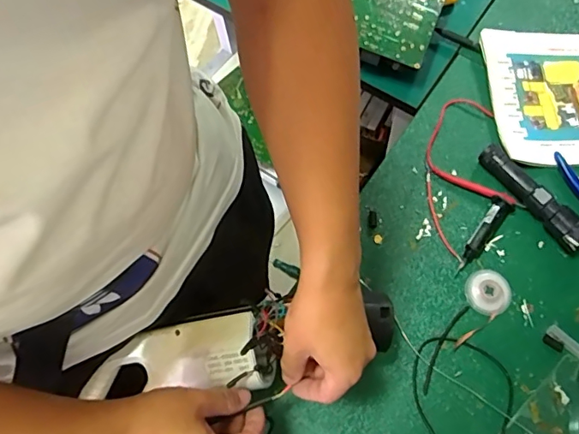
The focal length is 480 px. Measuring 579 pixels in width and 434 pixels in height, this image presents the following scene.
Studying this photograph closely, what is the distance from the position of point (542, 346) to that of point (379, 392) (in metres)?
0.196

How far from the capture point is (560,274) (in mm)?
552

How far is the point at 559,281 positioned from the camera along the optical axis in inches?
21.57

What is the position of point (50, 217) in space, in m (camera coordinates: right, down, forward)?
(-0.119, 0.000, 0.260)

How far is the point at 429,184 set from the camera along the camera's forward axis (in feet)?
1.977

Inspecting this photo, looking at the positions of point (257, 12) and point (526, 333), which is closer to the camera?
point (257, 12)

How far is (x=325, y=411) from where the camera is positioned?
0.511 m

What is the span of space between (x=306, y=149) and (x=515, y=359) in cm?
36.0

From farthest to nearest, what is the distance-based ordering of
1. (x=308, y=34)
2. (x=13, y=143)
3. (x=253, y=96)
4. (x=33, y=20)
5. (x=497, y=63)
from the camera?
(x=497, y=63) → (x=253, y=96) → (x=308, y=34) → (x=13, y=143) → (x=33, y=20)

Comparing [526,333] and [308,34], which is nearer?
[308,34]

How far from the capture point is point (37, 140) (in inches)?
9.55

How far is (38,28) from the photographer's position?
22.1cm

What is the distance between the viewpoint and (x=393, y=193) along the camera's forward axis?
1.980ft

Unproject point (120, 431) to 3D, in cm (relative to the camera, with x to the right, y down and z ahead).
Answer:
(-12.1, 15.8, 37.1)

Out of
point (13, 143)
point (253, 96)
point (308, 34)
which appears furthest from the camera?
point (253, 96)

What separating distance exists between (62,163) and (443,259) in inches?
17.25

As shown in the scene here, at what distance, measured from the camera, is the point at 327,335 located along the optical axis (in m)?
0.385

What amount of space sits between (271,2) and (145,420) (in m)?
0.318

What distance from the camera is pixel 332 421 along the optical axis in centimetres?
50.6

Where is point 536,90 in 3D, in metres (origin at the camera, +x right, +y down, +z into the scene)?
(0.348, -0.179, 0.643)

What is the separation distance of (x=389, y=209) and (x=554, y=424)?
0.987 feet

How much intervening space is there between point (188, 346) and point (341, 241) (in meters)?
0.206

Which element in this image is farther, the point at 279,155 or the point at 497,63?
the point at 497,63
